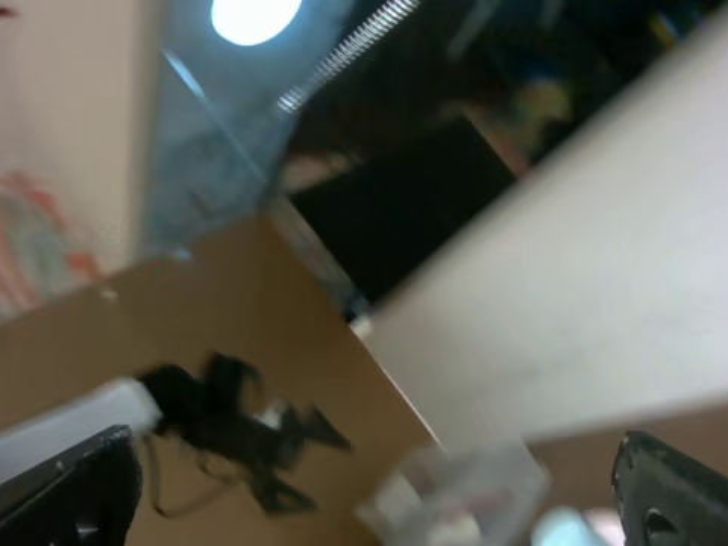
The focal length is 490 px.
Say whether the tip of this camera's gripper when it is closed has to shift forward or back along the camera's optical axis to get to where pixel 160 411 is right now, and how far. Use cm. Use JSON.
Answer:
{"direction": "forward", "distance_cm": 44.7}

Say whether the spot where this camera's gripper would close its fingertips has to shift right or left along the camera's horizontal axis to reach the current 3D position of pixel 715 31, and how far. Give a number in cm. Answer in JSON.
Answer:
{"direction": "right", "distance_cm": 35.7}

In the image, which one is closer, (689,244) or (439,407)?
(689,244)

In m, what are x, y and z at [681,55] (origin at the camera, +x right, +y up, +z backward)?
(0.340, 0.233, -0.516)

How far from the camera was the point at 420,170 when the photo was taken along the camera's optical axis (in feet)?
4.30

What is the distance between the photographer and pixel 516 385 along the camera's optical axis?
0.90 m

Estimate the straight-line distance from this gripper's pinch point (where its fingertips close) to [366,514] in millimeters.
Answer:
918

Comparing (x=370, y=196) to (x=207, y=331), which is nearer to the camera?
(x=207, y=331)

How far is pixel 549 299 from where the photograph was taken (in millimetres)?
760

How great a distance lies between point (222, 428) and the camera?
59.9 centimetres

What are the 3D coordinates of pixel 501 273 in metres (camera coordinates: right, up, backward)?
(0.225, -0.001, -0.804)

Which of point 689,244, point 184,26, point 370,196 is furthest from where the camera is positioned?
point 184,26

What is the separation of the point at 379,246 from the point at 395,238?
1.70 inches

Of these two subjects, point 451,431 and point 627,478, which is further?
point 451,431

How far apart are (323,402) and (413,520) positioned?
1.012 feet

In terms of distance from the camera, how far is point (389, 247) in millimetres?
1244

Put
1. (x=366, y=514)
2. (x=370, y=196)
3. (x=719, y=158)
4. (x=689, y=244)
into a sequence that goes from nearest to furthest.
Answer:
(x=719, y=158)
(x=689, y=244)
(x=366, y=514)
(x=370, y=196)

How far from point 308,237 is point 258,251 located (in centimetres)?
16.5

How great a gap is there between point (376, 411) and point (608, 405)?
1.669 ft

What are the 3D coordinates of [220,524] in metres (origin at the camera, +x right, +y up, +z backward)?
(-0.241, -0.423, -0.829)

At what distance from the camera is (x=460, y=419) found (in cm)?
106.0

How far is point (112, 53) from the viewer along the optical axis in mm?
1295

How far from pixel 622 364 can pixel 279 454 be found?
1.672 feet

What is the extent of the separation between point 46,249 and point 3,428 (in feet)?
8.02

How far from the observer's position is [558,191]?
66.9 cm

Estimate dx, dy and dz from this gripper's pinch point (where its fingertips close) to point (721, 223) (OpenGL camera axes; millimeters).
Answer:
(405, 91, -454)

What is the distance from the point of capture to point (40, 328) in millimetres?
885
